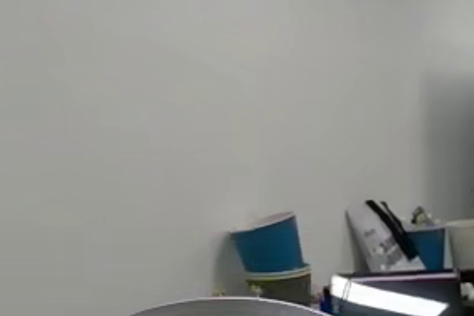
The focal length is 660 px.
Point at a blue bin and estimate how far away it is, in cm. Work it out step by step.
Pixel: (271, 246)
Edges: (239, 252), (298, 240)
Apparent size = √((298 − 239)² + (252 − 240)²) = 60 px
Physical size ≈ 18.0 cm
Distance from the camera = focal length × physical size ÷ apparent size = 660 × 18.0 ÷ 60 = 198.0 cm
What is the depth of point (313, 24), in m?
2.35
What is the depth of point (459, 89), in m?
3.32
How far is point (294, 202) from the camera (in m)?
2.26
